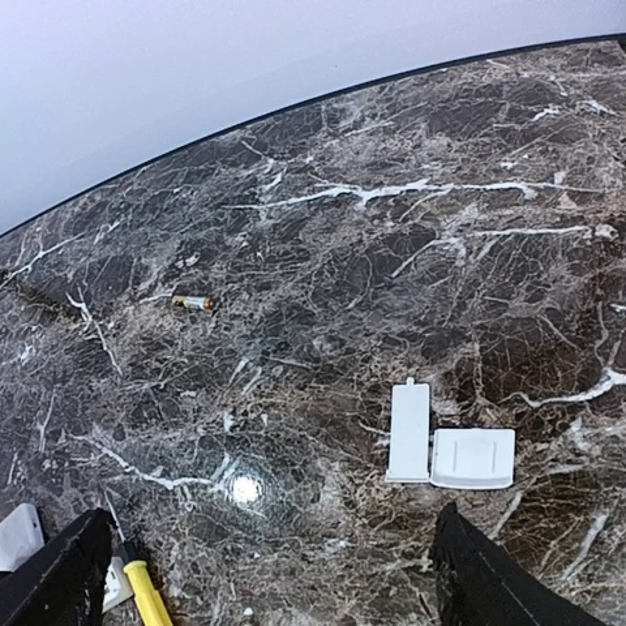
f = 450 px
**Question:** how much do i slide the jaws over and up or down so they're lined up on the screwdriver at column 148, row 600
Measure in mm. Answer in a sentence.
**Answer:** The end effector points straight at the screwdriver at column 148, row 600 after shifting 90 millimeters to the left and 218 millimeters down.

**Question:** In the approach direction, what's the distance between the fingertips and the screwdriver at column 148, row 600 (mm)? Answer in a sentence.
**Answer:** The forward offset of the screwdriver at column 148, row 600 from the gripper's fingertips along the tool axis is 93 millimeters.

